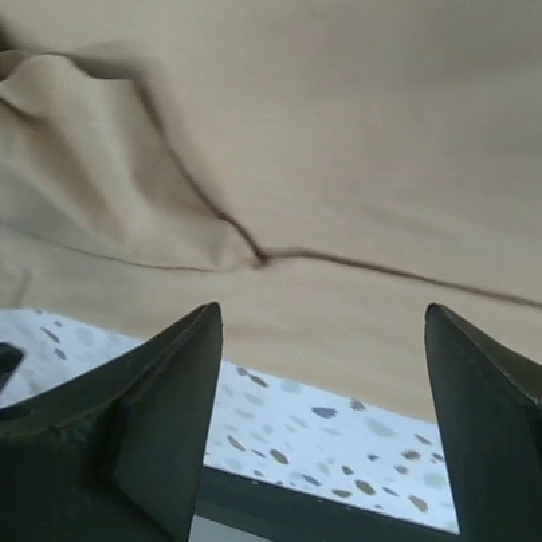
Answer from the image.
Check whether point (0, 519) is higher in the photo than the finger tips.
no
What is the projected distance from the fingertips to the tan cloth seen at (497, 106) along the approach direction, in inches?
approx. 2.6 in
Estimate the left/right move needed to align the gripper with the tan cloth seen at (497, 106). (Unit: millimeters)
right: 57 mm
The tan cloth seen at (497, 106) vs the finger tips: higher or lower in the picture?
higher
